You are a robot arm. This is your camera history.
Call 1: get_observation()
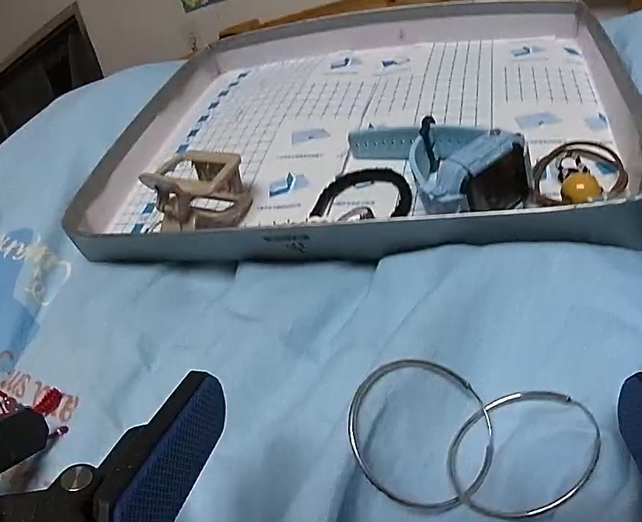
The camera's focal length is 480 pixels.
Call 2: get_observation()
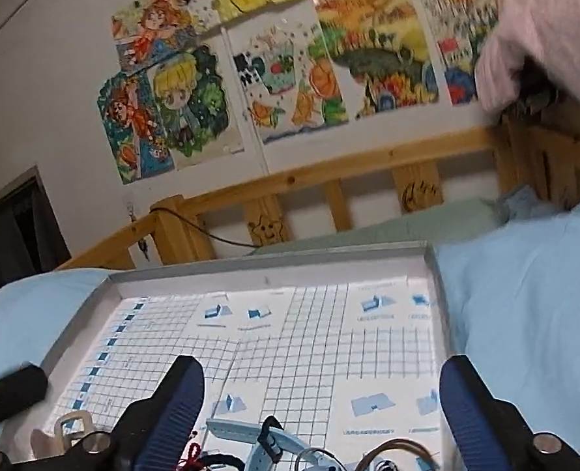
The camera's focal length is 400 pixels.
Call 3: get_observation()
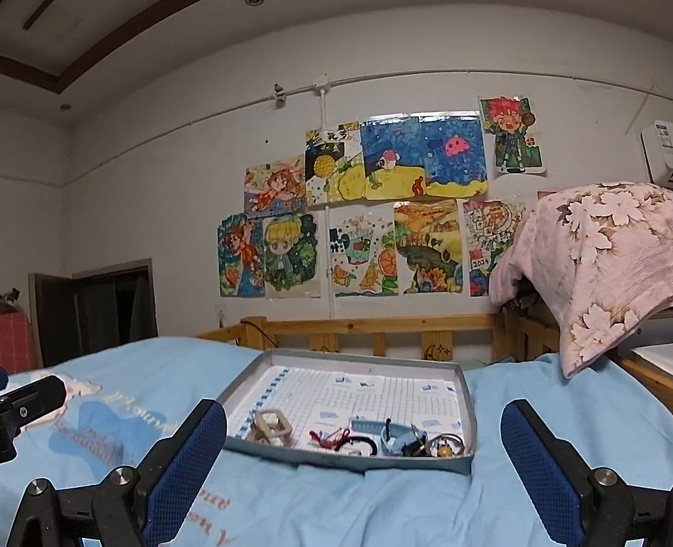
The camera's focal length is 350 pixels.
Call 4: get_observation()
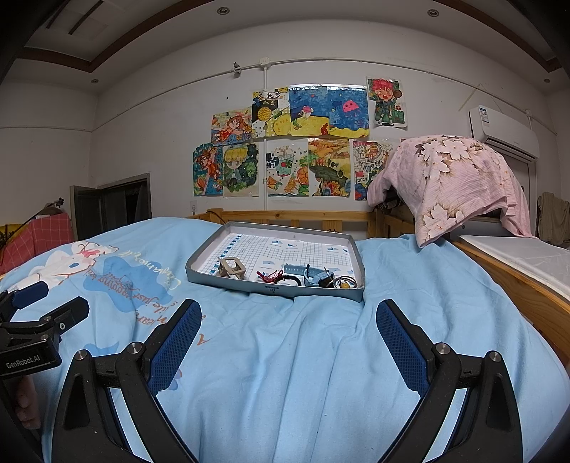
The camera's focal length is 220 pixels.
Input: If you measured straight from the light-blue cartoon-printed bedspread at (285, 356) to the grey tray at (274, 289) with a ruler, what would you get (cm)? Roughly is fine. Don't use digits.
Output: Sixteen centimetres
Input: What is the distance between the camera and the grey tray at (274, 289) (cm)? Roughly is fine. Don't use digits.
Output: Thirty-eight centimetres
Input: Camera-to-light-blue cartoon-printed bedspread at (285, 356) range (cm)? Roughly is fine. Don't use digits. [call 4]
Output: Twenty-three centimetres
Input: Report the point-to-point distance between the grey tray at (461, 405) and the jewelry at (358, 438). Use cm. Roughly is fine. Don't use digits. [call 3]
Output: Seventeen centimetres
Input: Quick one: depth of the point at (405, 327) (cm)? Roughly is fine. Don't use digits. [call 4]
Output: Eight centimetres
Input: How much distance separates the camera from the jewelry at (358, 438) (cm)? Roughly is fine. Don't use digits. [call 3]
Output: Forty-one centimetres
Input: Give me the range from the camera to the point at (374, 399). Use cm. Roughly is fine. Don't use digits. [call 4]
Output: Fifteen centimetres
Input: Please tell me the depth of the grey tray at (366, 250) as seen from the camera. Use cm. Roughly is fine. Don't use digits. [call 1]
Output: Twenty-one centimetres
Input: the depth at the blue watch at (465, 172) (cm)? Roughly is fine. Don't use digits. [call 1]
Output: Eighteen centimetres
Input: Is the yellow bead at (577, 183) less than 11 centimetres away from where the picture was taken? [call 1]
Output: Nope
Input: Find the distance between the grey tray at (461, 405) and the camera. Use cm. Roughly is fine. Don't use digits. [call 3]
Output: Forty-six centimetres
